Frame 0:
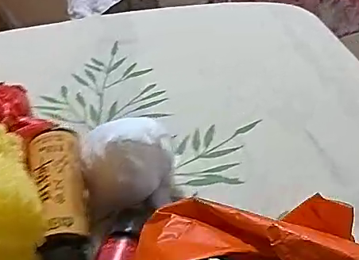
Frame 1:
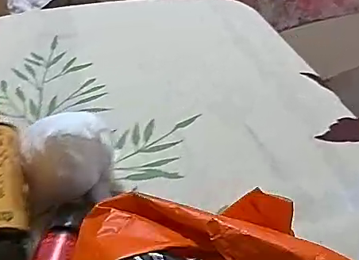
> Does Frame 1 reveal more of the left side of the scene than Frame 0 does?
No.
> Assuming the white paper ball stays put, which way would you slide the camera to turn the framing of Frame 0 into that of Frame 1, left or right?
Right.
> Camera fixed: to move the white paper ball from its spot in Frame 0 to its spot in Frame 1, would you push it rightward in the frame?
No.
